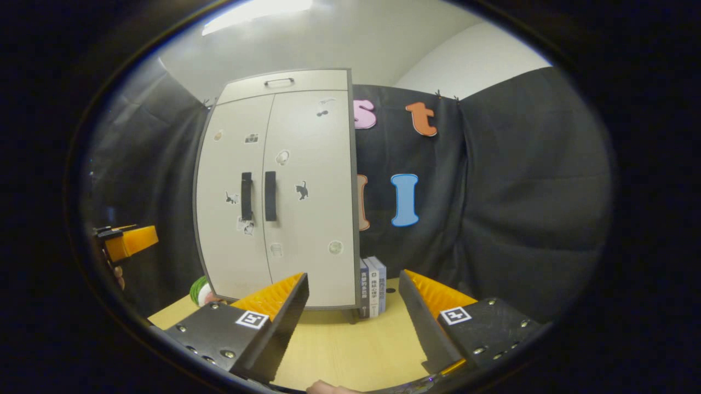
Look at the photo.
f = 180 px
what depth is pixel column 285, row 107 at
45.6 centimeters.
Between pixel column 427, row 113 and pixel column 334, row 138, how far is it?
75.0 centimeters.
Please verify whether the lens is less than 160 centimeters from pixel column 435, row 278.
Yes.
